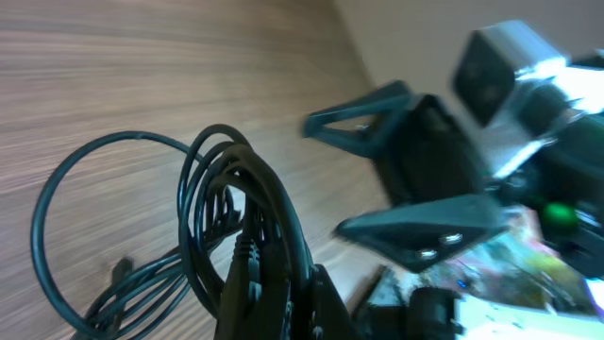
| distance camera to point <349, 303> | 51.9 cm. |
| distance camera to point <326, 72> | 72.4 cm. |
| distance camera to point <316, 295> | 7.0 cm. |
